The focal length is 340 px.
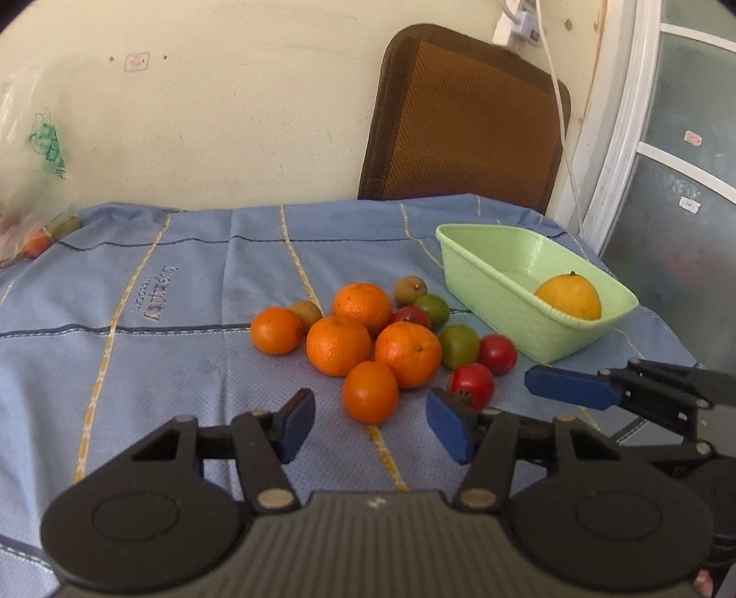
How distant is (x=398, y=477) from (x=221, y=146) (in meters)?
0.415

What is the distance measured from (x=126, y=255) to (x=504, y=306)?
35.5 cm

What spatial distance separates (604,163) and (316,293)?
0.621 meters

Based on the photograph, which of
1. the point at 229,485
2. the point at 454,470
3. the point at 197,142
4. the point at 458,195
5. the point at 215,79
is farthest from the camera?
the point at 458,195

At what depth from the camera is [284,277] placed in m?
0.285

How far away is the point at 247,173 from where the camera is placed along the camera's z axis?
39.7cm

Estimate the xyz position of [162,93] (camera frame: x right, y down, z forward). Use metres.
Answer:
(-0.259, -0.269, 0.287)

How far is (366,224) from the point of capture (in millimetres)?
417

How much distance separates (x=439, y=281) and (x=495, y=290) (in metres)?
0.082

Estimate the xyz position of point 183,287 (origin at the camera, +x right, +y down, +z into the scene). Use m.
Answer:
(-0.156, -0.024, 0.245)

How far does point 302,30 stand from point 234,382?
0.406 m

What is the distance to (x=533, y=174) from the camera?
0.531 meters

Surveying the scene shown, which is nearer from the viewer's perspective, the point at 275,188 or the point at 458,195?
the point at 275,188

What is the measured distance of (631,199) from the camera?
0.470 meters

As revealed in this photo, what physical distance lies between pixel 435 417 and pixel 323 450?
61 mm

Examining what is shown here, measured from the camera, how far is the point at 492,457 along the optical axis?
74 mm

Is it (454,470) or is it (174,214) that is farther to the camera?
(174,214)

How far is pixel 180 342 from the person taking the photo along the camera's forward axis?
193 mm

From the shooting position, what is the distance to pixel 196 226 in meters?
0.359

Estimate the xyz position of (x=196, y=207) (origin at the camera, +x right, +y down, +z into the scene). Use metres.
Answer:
(-0.241, -0.146, 0.396)

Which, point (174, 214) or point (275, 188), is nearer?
point (174, 214)

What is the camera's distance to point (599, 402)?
0.149 m

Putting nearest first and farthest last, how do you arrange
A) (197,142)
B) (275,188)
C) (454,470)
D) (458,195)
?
1. (454,470)
2. (197,142)
3. (275,188)
4. (458,195)
